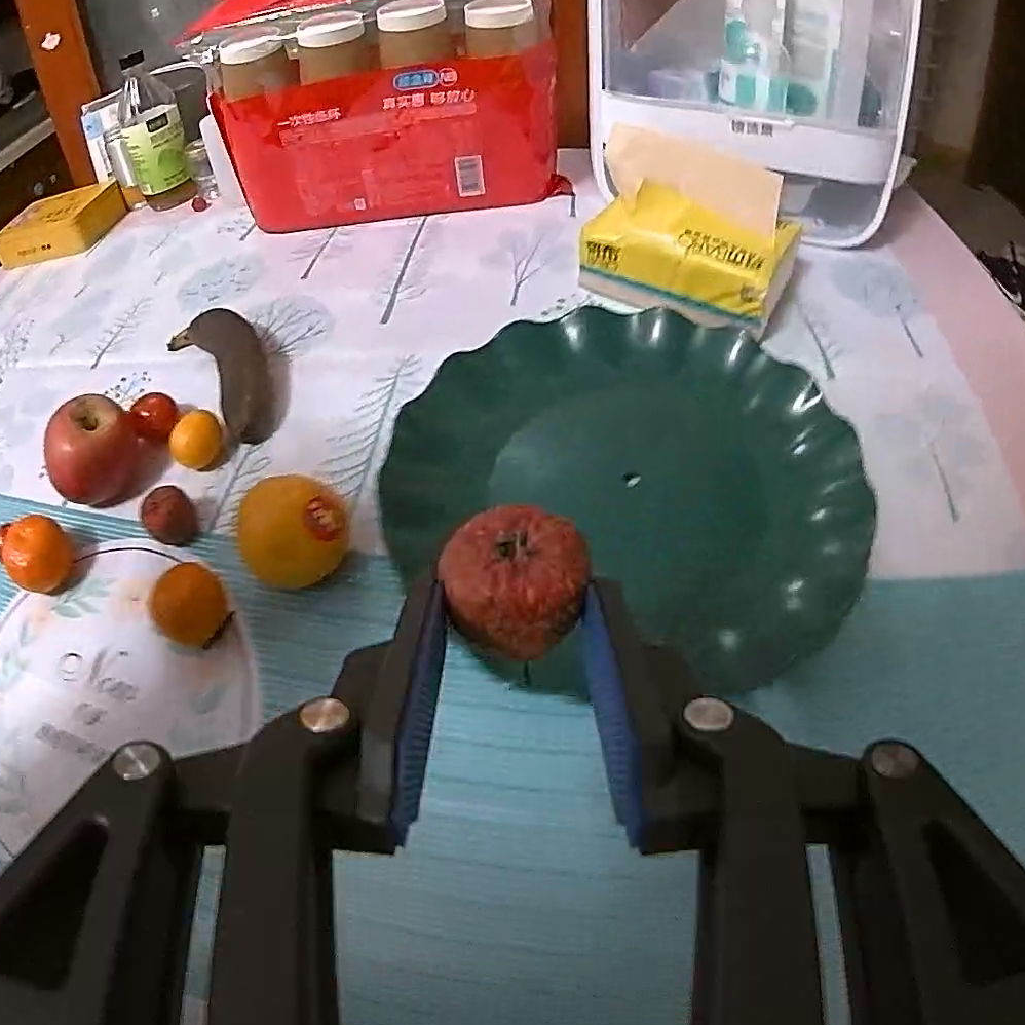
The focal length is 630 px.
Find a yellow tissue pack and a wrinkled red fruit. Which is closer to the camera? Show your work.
Yellow tissue pack: pixel (690, 254), depth ≈ 36.8 cm
Wrinkled red fruit: pixel (513, 579), depth ≈ 11.0 cm
Compare the depths: 11.0 < 36.8
Answer: wrinkled red fruit
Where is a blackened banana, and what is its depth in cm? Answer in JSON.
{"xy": [237, 371], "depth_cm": 35.7}
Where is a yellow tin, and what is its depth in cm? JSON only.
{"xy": [60, 224], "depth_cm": 55.9}
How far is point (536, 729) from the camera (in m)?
0.232
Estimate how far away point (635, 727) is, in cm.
7.3
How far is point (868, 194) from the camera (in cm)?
41.9
